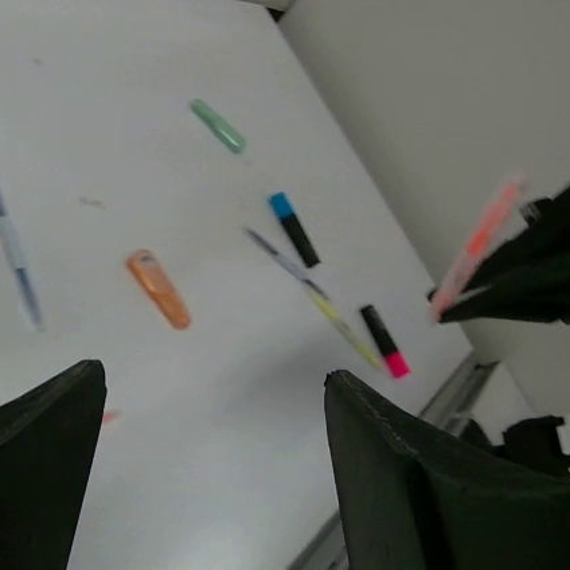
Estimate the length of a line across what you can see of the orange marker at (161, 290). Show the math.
Physical size: about 8.5 cm
Endpoints: (134, 252), (187, 325)
Size in pixels = sqrt((187 - 134)^2 + (325 - 252)^2) = 90 px
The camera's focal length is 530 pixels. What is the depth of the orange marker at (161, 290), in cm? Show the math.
Distance = focal length * physical size / size in pixels = 530 * 8.5 / 90 = 50.1 cm
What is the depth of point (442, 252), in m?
0.92
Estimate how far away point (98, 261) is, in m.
0.48
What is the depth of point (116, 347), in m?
0.46
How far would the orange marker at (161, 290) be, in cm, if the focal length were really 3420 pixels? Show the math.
Distance = focal length * physical size / size in pixels = 3420 * 8.5 / 90 = 323.0 cm
